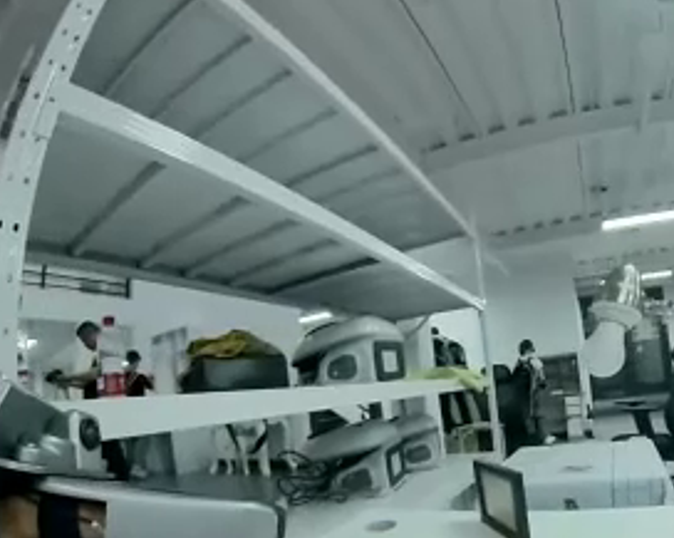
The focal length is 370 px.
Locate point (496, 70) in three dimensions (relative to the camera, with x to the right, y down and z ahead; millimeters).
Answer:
(897, -1301, 2208)

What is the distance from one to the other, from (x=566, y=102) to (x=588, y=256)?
8.680 feet

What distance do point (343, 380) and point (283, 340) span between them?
3.246m

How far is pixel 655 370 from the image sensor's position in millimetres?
3683

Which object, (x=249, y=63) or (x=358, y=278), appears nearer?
(x=249, y=63)

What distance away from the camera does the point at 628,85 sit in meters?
2.053

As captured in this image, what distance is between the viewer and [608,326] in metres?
0.308

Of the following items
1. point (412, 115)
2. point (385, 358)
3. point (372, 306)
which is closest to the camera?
point (385, 358)

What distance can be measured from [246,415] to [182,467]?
4.510m

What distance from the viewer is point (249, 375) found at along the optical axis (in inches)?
41.32

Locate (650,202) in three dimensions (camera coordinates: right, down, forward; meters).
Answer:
(3.411, -1.011, 3.372)

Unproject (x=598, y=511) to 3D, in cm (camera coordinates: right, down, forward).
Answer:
(39.0, 37.1, 39.7)

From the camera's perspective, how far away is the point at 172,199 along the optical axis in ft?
2.730

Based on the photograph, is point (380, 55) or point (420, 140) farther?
point (420, 140)

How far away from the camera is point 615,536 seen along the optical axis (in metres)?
0.307

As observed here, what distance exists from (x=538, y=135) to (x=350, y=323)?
222.7 centimetres

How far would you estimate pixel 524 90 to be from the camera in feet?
7.642

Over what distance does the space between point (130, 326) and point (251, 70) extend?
5.125 metres

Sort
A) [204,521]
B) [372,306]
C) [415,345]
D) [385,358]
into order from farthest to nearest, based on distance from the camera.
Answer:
1. [415,345]
2. [372,306]
3. [385,358]
4. [204,521]

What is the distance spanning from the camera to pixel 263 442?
3.655m

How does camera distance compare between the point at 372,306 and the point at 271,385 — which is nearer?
the point at 271,385

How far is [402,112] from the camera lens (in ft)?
8.794

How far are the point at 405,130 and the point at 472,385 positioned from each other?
2.098 m
